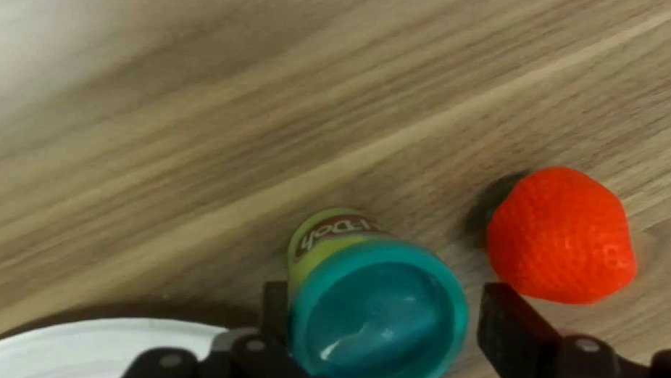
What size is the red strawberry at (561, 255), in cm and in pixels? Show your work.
Real size ~ 4.5 cm
Opposite edges: (543, 169), (571, 303)
Apparent size = sqrt((571 - 543)**2 + (303 - 169)**2) = 137 px
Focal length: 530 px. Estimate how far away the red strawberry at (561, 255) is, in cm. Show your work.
Depth = focal length * real size / apparent size = 530 * 4.5 / 137 = 17.4 cm
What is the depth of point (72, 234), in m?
0.180
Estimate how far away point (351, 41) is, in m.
0.170
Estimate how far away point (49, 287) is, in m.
0.186
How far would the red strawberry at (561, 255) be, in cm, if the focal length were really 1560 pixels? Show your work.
Depth = focal length * real size / apparent size = 1560 * 4.5 / 137 = 51.2 cm
